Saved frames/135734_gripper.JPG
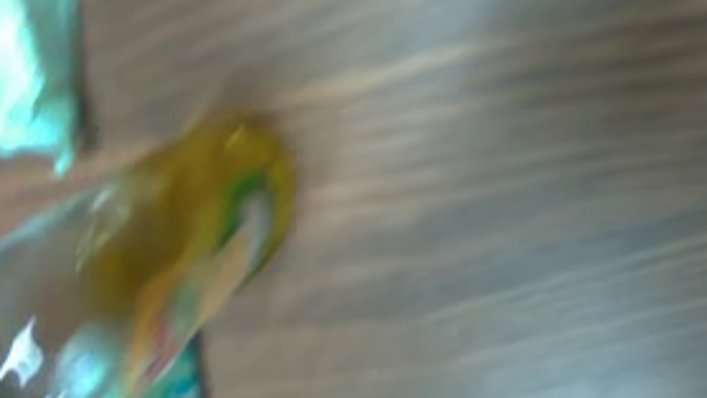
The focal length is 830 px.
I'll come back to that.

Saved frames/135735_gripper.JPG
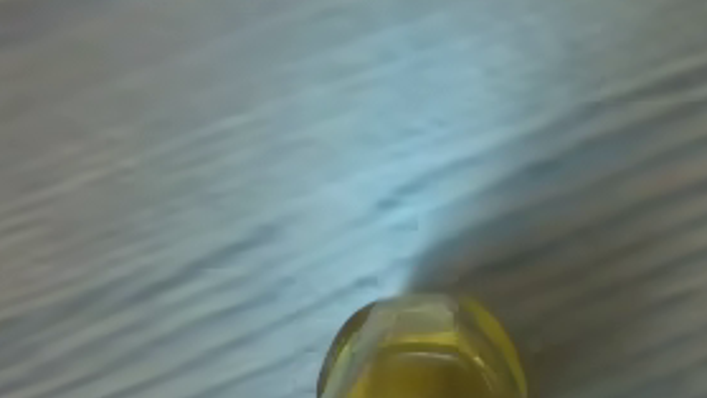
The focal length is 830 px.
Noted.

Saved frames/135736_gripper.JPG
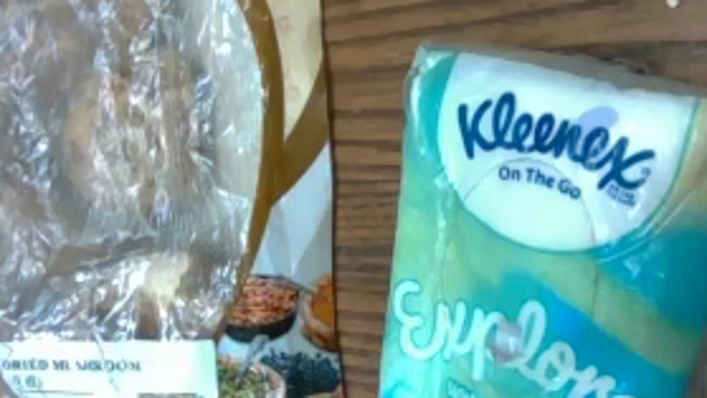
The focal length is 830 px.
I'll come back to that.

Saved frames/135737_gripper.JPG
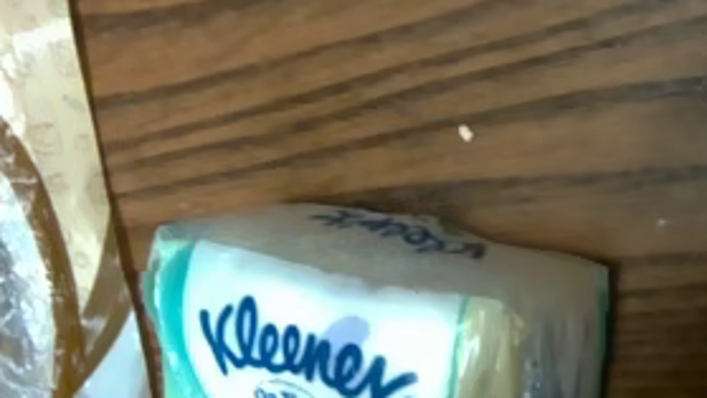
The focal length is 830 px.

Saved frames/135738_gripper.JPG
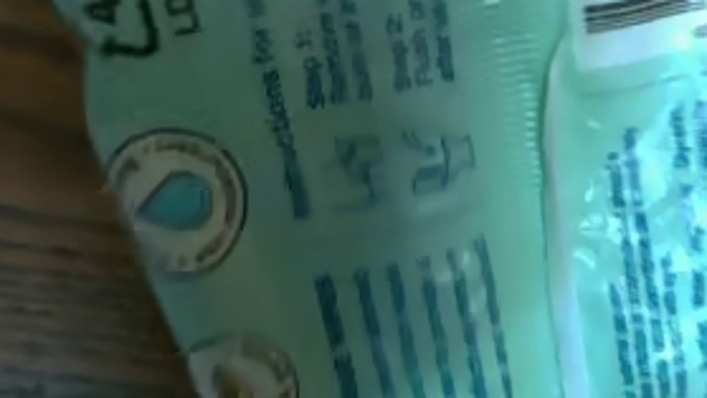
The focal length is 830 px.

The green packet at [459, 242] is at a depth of 8.1cm.
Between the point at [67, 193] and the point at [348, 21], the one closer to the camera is the point at [348, 21].
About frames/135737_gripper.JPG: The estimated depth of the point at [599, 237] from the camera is 9.7cm.
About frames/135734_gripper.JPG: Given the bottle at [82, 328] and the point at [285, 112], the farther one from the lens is the point at [285, 112].
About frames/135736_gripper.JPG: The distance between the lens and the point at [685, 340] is 10.6cm.
